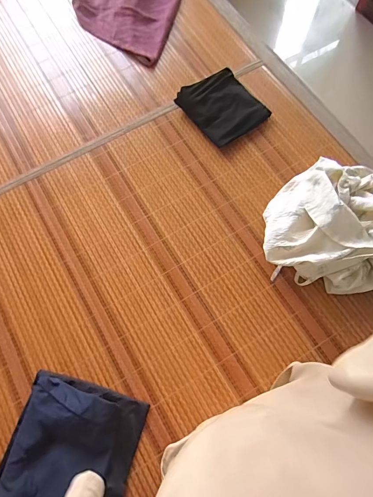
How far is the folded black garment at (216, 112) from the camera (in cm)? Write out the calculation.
Edges: (196, 82), (246, 133)
Actual size ~ 20.7 cm
Size in pixels = sqrt((246 - 196)**2 + (133 - 82)**2) = 71 px
Focal length ~ 320 px
Distance from the camera = focal length * actual size / size in pixels = 320 * 20.7 / 71 = 93.3 cm
